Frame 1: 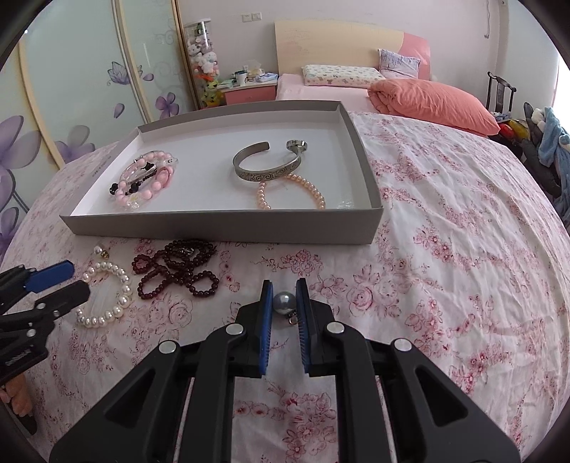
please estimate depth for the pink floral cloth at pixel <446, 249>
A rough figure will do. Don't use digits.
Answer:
Fourteen centimetres.
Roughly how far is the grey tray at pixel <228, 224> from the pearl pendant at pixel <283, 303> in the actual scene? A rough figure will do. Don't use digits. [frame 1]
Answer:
Six centimetres.
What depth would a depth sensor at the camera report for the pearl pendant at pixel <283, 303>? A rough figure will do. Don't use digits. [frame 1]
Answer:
Twelve centimetres.
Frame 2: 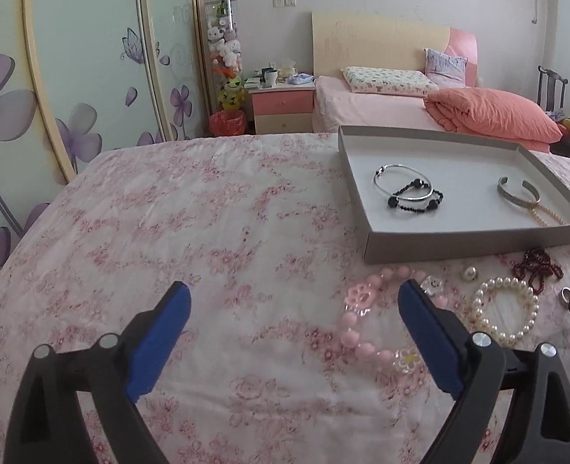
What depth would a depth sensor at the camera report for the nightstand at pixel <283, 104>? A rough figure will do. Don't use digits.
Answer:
One hundred seventy-eight centimetres.
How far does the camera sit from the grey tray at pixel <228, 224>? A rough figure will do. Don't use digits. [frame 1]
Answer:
Fourteen centimetres.
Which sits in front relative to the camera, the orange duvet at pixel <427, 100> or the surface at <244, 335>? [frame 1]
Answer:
The surface at <244, 335>.
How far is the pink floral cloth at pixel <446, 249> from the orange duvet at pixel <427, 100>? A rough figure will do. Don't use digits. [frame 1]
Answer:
One hundred three centimetres.
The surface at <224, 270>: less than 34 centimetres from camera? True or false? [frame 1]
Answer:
True.
